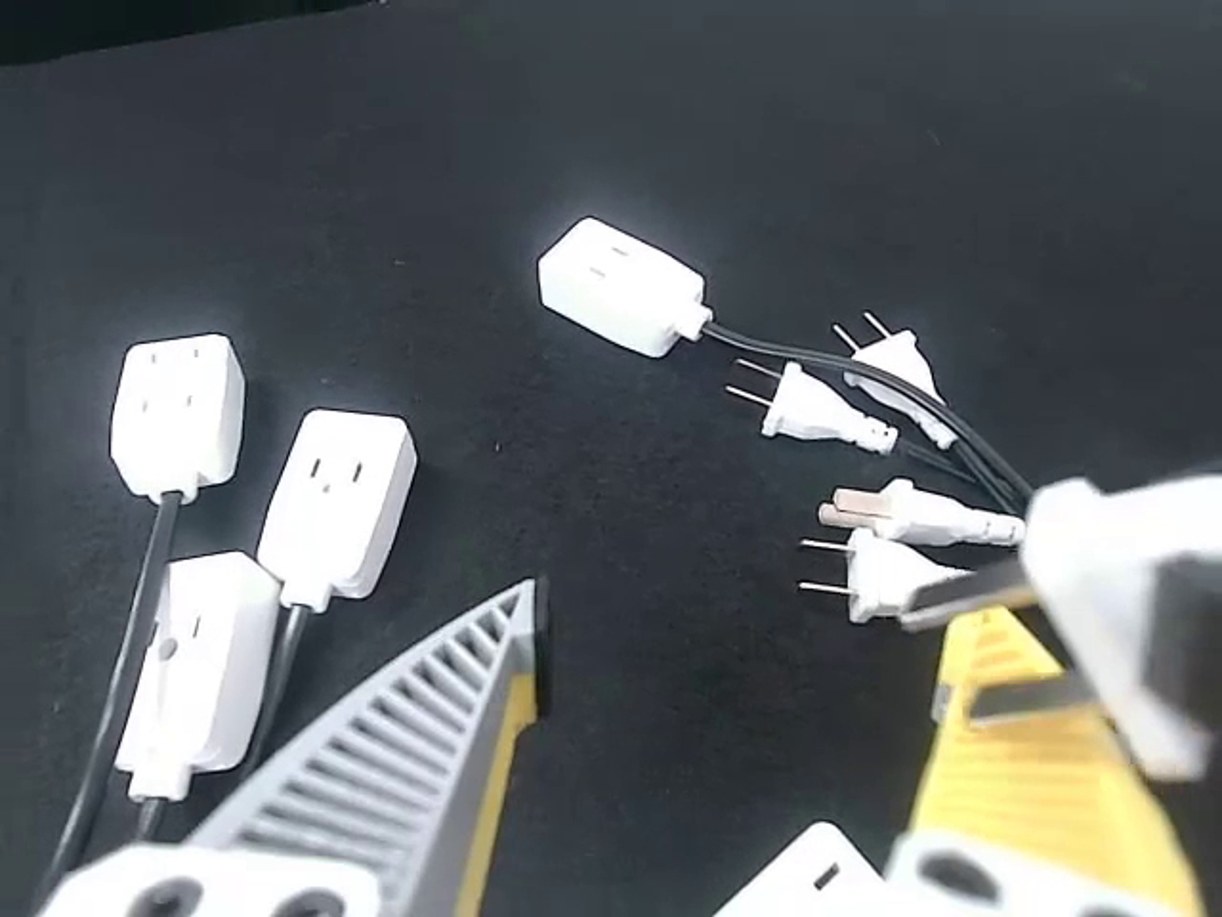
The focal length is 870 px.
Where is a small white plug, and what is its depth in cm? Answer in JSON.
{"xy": [905, 514], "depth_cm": 22.9}
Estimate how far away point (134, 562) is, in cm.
23.8
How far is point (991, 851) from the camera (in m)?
0.075
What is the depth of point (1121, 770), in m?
0.082
